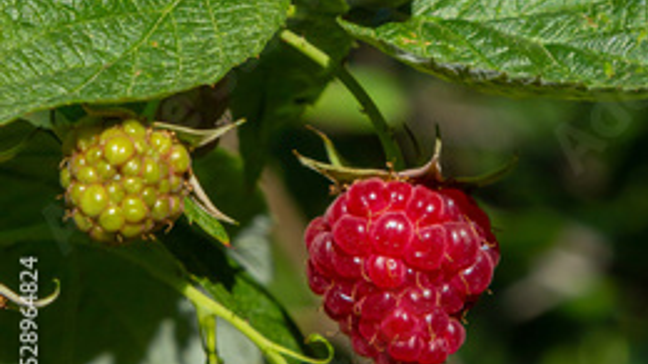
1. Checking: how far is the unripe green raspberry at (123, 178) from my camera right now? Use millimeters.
193 mm.
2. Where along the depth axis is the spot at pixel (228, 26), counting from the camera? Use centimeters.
19.5 cm.
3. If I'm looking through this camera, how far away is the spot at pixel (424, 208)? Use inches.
8.3 in.
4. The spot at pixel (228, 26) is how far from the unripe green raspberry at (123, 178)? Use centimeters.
1.7 cm.
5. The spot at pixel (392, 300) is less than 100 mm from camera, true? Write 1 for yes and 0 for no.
0
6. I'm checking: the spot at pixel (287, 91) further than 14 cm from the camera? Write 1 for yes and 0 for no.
1
